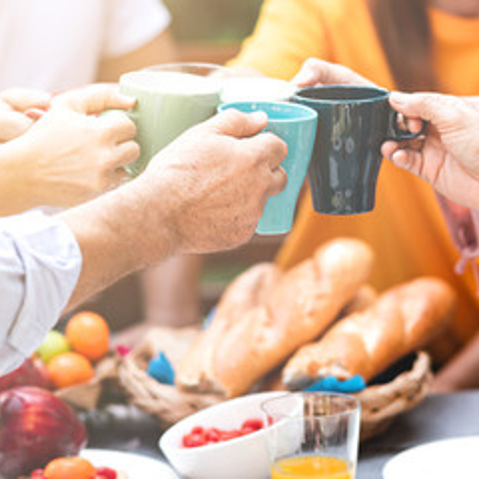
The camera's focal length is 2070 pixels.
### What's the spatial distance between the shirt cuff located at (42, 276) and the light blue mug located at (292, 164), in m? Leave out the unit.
0.25

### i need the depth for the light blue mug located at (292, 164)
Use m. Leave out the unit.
1.59

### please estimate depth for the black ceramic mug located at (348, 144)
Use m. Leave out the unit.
1.62

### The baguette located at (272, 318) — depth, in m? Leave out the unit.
1.98

